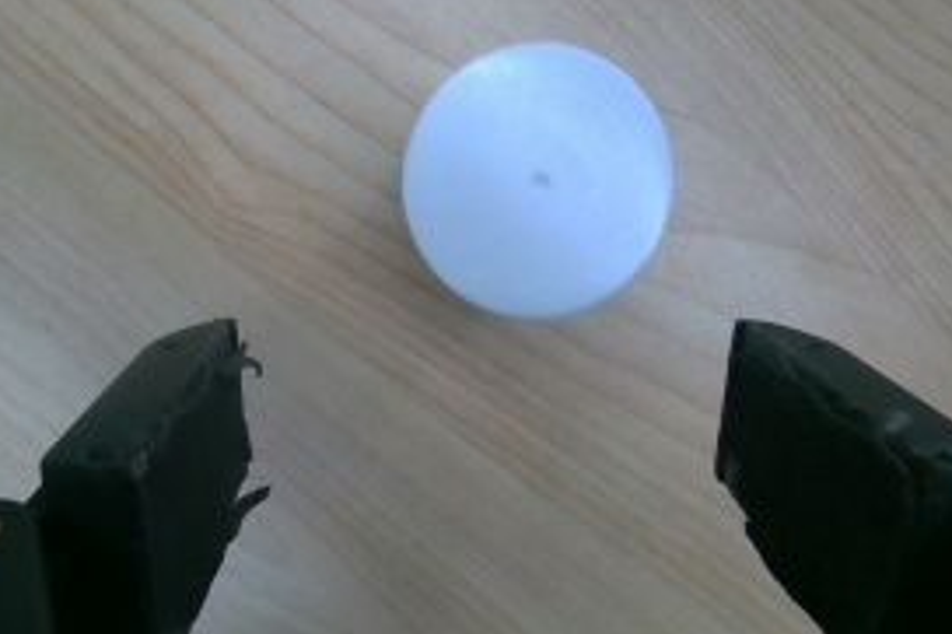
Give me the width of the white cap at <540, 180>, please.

3.9 cm

